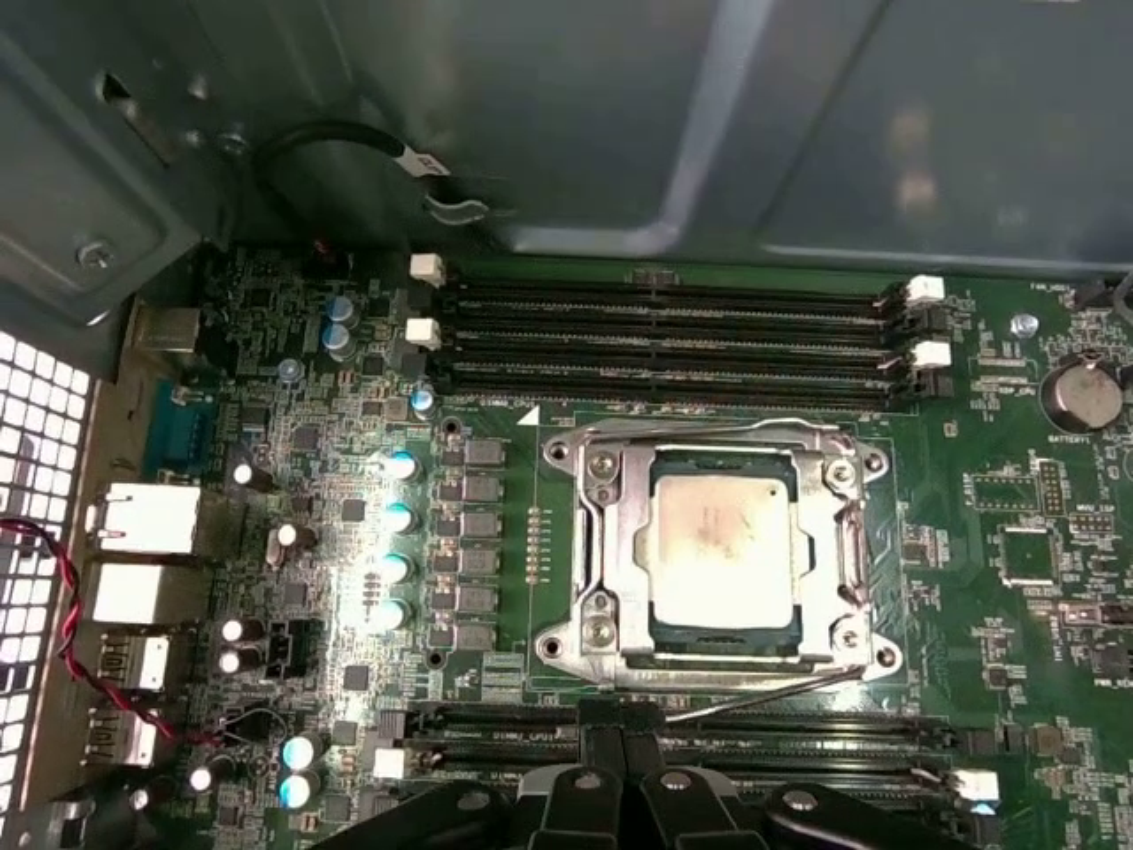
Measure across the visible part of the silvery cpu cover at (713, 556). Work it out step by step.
Actual size ~ 8.3 cm
Edges: (574, 559), (866, 553)
Apparent size = sqrt((866 - 574)**2 + (559 - 553)**2) = 292 px
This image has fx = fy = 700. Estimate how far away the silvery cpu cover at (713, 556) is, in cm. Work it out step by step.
Depth = focal length * actual size / apparent size = 700 * 8.3 / 292 = 19.9 cm
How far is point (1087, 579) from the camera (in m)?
0.20
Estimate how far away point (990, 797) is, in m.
0.17
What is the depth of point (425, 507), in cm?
20.3
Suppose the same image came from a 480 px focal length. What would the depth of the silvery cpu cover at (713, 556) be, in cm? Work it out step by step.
Depth = focal length * actual size / apparent size = 480 * 8.3 / 292 = 13.6 cm
